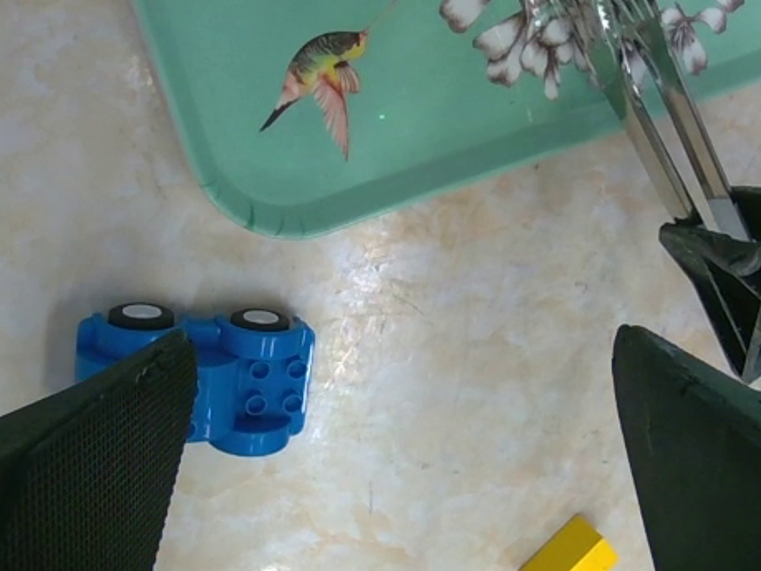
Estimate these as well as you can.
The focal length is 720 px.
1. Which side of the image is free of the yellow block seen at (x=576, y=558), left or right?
left
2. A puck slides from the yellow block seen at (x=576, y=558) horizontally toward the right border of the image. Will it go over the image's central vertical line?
no
